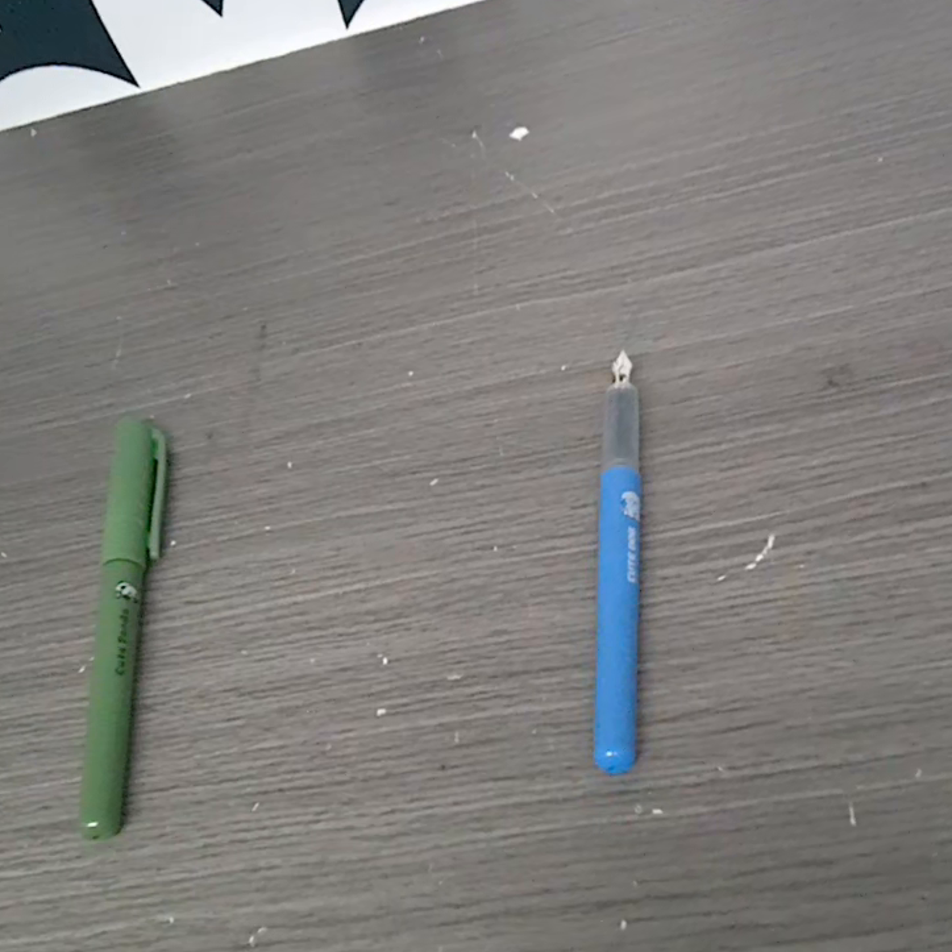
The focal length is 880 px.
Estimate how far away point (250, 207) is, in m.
0.381
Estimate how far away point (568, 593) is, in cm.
24.6
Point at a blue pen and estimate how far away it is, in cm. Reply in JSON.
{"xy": [624, 510], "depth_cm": 24.3}
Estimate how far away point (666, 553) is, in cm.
24.5
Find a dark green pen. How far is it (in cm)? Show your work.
Location: (132, 527)
Edge pixels: (100, 838), (145, 421)
Size in the image = √((145 − 100)² + (838 − 421)²) = 419 px
Actual size ≈ 13.5 cm
Depth = focal length × actual size / size in the image = 880 × 13.5 / 419 = 28.4 cm
